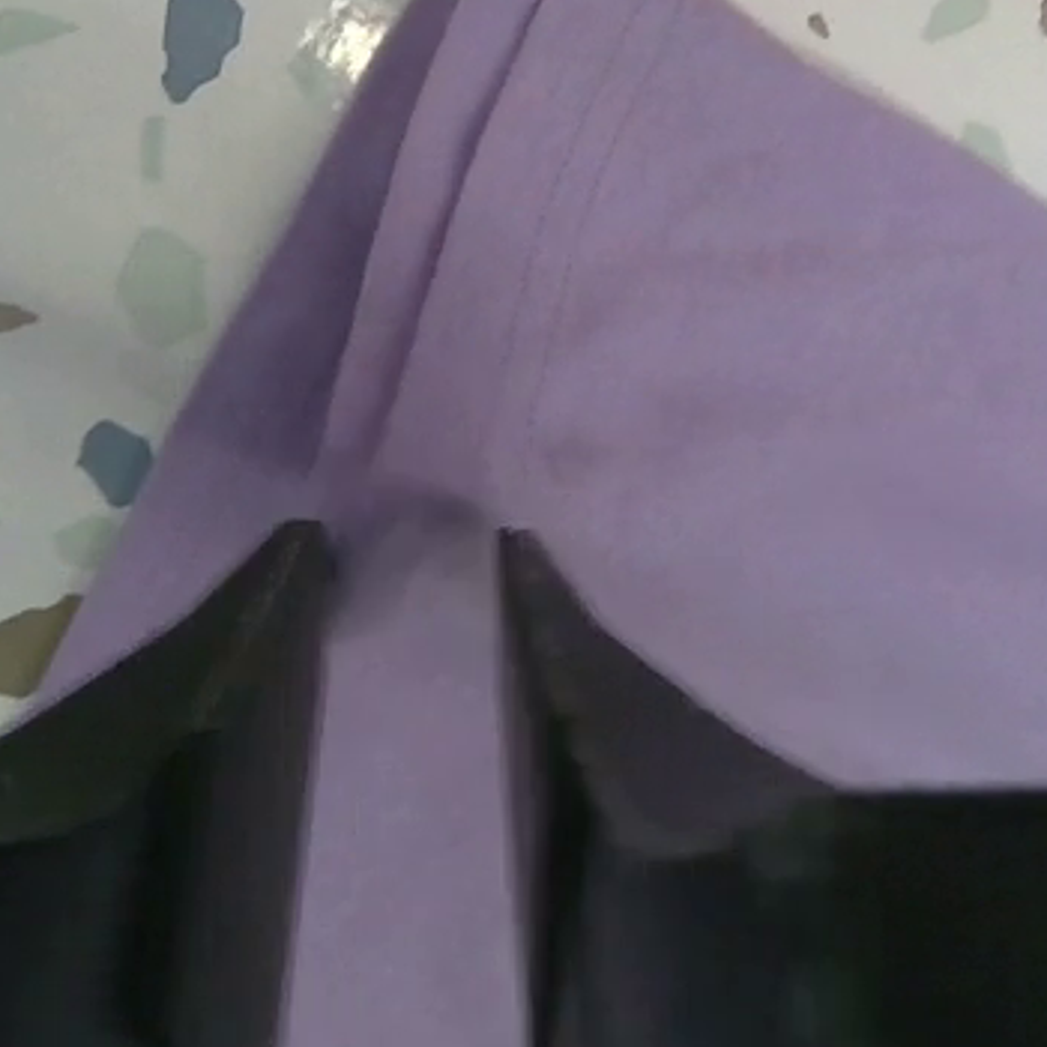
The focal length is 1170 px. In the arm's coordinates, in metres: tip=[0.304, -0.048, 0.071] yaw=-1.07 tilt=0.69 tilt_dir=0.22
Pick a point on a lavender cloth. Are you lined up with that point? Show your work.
Lavender cloth: at (842, 381)
Spot straight below the gripper: (346, 444)
Gap right in the image: about 0.094 m
Gap up in the image: about 0.008 m
Image right, in the arm's axes = (cos(yaw), sin(yaw)) = (cos(-1.07), sin(-1.07)) = (0.480, -0.877)
Image up, in the arm's axes = (-sin(yaw), cos(yaw)) = (0.877, 0.480)
Move = gap right * image right + gap up * image up = 0.094 * (0.480, -0.877) + 0.008 * (0.877, 0.480) = (0.052, -0.079) m
Target = tip + move = (0.304, -0.048) + (0.052, -0.079) = (0.356, -0.127) m
Distance to move = sqrt(0.052^2 + (-0.079)^2) = 0.095 m
Lined up (within 0.02 m)? 0.095 >= 0.02, so no
